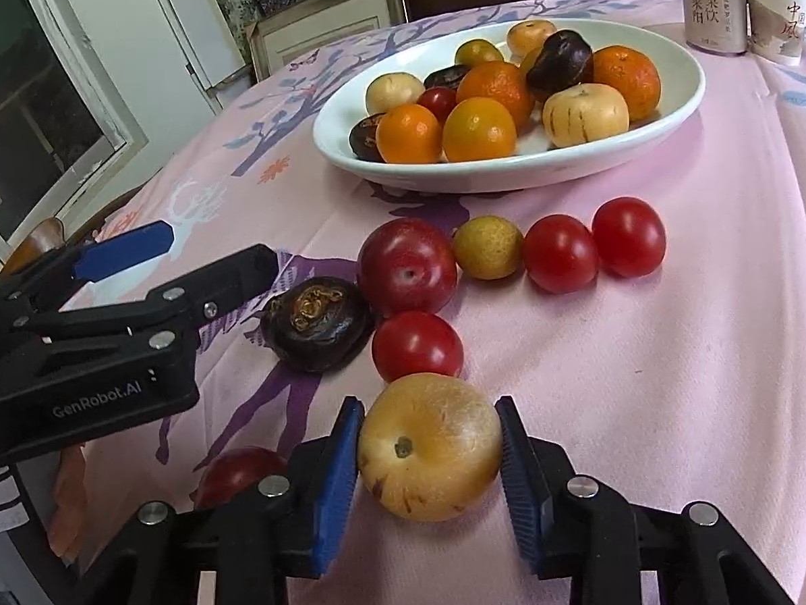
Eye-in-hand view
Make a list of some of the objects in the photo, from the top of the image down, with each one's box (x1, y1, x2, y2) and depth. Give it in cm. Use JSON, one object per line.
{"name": "white oval plate", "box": [313, 18, 706, 193], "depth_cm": 15.5}
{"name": "red cherry tomato", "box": [418, 87, 457, 123], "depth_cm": 22.7}
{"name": "red cherry tomato", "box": [592, 196, 666, 278], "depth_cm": 13.6}
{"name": "red cherry tomato", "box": [522, 215, 598, 294], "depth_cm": 13.8}
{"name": "red cherry tomato", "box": [356, 218, 458, 317], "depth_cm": 14.6}
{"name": "red cherry tomato", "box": [372, 311, 463, 382], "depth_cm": 13.1}
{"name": "red cherry tomato", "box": [194, 446, 286, 510], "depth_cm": 10.3}

